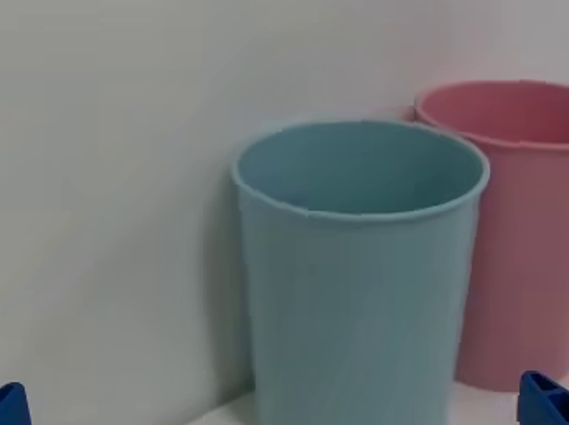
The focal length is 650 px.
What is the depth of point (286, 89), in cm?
47.2
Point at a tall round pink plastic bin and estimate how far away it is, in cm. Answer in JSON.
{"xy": [546, 213], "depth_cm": 46.3}
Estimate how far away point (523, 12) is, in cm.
59.3
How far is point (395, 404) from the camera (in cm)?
42.6
